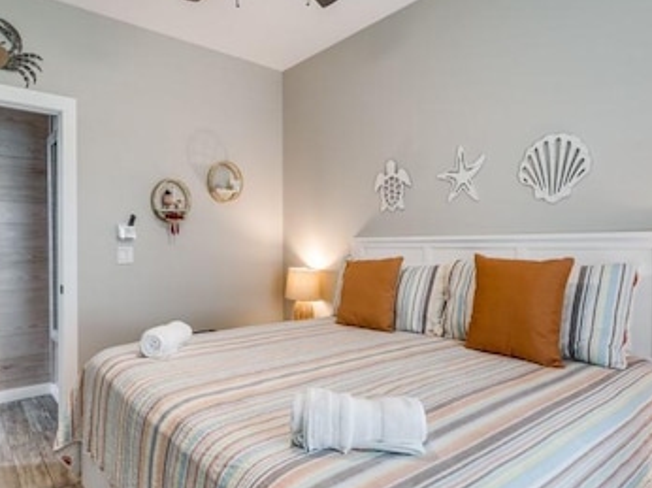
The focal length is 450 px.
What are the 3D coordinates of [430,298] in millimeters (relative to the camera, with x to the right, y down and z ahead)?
(550, 305, 2549)

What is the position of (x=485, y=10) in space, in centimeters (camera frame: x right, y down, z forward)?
(88, -133, 271)

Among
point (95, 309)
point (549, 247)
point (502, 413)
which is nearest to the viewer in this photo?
point (502, 413)

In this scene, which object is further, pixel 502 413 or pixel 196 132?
pixel 196 132

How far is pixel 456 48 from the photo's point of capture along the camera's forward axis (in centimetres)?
284

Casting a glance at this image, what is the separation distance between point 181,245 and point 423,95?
2.00 metres

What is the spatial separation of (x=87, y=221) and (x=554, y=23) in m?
2.93

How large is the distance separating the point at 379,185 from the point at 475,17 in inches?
45.4

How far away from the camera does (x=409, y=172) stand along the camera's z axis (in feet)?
10.2

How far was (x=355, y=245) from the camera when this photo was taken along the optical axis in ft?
11.2

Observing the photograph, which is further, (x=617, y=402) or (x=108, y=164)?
(x=108, y=164)

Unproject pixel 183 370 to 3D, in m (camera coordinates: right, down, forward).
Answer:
(-0.54, 0.47, 1.64)

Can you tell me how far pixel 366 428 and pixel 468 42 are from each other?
2.49 m

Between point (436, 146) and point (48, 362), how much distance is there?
358 cm

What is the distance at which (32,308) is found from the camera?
365 cm

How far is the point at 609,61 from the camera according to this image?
2.27 metres

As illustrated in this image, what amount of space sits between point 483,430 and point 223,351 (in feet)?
3.73

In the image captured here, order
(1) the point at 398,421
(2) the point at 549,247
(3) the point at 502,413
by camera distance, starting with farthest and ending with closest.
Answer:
(2) the point at 549,247, (3) the point at 502,413, (1) the point at 398,421

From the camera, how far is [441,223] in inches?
115

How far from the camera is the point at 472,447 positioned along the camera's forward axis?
3.60ft

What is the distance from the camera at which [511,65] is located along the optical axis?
260 centimetres

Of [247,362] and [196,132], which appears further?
[196,132]

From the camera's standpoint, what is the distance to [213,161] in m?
3.55
